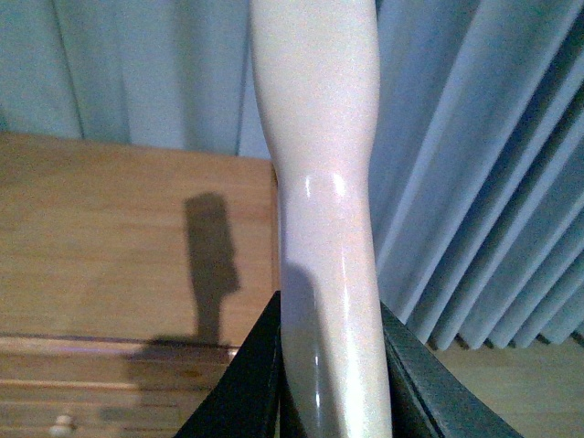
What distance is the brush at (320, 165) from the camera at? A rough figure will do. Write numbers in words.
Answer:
three inches
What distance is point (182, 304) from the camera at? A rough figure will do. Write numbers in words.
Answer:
sixteen inches
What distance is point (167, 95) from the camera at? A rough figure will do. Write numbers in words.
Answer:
twenty-four inches
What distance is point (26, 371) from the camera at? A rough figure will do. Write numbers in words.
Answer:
thirteen inches
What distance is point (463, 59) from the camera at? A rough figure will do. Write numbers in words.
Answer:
twenty-two inches
